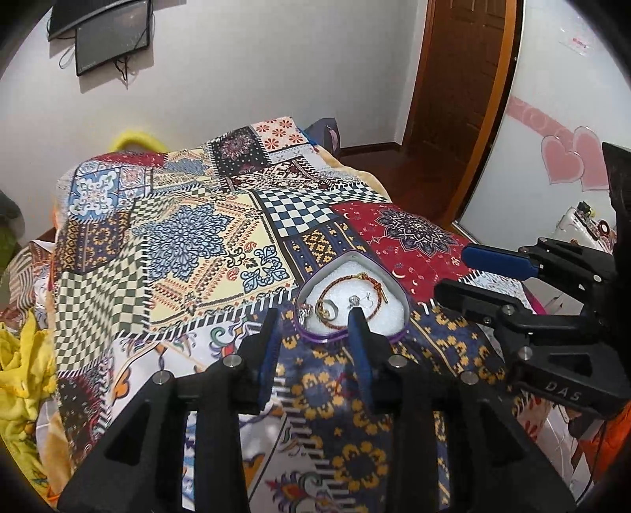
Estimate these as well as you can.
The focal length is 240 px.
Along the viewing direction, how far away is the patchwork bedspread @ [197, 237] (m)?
Its depth is about 0.282 m.
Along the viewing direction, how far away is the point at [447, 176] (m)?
It's roughly 1.680 m from the lens.
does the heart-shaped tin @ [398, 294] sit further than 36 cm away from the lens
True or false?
false
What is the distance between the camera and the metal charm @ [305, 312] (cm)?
It's roughly 20.7 cm from the lens.
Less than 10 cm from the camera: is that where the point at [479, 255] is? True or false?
false
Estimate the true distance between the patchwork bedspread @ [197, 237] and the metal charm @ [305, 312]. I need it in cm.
roughly 17.5 cm
